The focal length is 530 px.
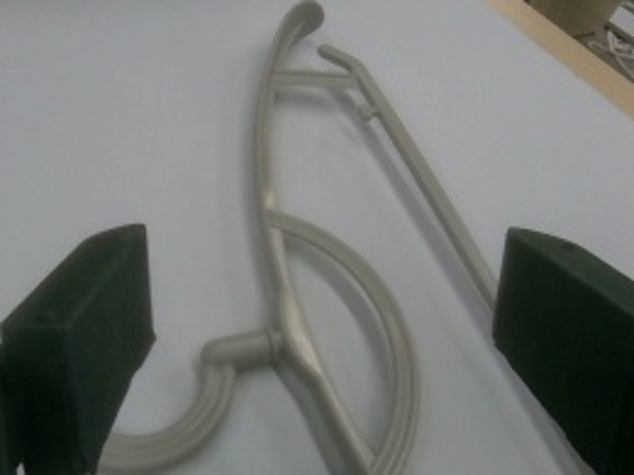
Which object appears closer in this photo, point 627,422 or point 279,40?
point 627,422

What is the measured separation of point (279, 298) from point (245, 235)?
4.0cm

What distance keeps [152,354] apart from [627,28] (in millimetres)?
2484

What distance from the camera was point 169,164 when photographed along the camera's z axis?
252mm

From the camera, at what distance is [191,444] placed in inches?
6.72

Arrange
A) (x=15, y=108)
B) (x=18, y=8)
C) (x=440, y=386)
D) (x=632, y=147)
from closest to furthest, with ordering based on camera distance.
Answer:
(x=440, y=386) → (x=15, y=108) → (x=18, y=8) → (x=632, y=147)

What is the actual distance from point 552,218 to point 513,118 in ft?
0.28

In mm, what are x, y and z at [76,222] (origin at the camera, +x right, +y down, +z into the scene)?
(-103, -6, 219)

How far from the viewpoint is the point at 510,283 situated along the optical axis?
0.10 metres

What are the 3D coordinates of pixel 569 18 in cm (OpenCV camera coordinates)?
(87.9, -77.1, 190.3)

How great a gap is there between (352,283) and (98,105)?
0.517 feet

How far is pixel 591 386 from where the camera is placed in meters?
0.08

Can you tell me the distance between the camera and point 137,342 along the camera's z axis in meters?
0.09

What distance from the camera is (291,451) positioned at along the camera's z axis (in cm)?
18.6

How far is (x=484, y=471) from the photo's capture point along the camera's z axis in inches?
7.93

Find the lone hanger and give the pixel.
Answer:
[284, 232]

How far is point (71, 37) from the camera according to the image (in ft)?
0.95

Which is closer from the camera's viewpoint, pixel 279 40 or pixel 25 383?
pixel 25 383
